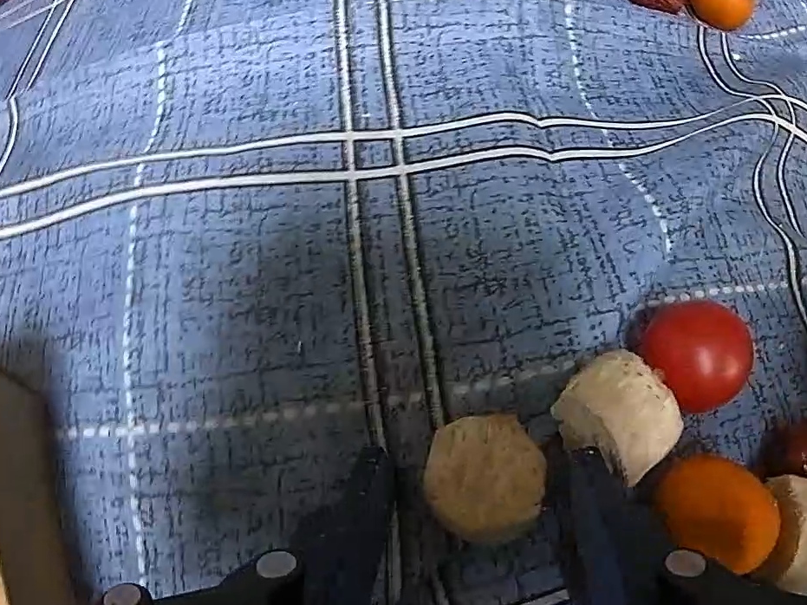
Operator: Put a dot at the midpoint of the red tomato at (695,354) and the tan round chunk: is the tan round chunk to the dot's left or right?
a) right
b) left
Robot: b) left
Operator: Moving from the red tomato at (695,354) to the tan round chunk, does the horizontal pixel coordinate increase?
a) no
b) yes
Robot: a) no
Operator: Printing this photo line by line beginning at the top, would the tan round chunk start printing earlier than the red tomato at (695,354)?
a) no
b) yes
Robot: a) no
